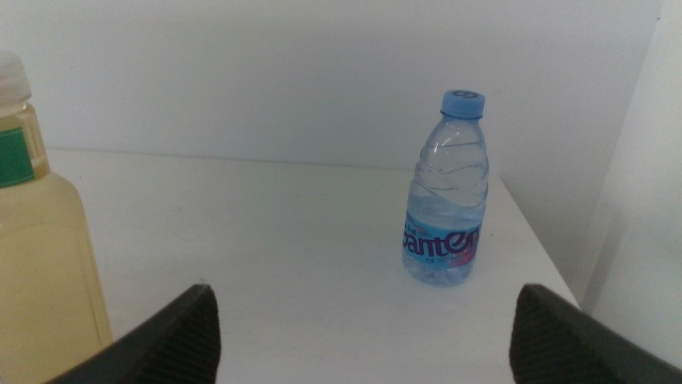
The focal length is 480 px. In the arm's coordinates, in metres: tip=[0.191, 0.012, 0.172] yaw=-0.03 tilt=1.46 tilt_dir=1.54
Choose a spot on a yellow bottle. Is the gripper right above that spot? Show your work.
Yellow bottle: at (43, 256)
Where the gripper would land: below the picture
Error right in the picture ≈ -0.145 m
Error up in the picture ≈ 0.102 m
Picture right, in the arm's axes = (cos(yaw), sin(yaw)) = (cos(-0.03), sin(-0.03)) = (1.000, -0.030)
Picture up, in the arm's axes = (-sin(yaw), cos(yaw)) = (0.030, 1.000)
Move = error right * picture right + error up * picture up = -0.145 * (1.000, -0.030) + 0.102 * (0.030, 1.000) = (-0.142, 0.106) m
Goal = tip + move = (0.191, 0.012) + (-0.142, 0.106) = (0.049, 0.118) m
Distance to move = sqrt((-0.142)^2 + 0.106^2) = 0.177 m
Lined up (within 0.02 m)? 0.177 >= 0.02, so no
